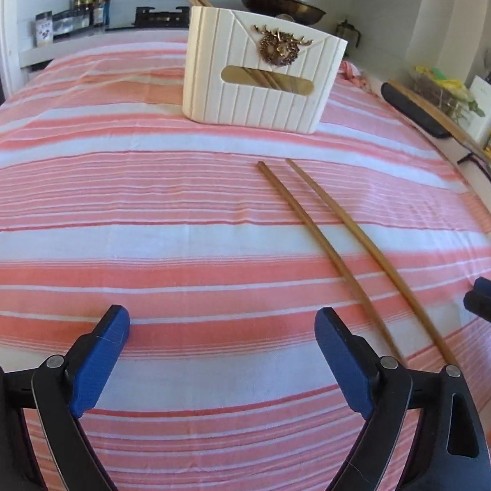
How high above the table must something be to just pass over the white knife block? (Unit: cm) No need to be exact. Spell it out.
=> eleven centimetres
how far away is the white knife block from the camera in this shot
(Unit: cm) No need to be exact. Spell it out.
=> seventeen centimetres
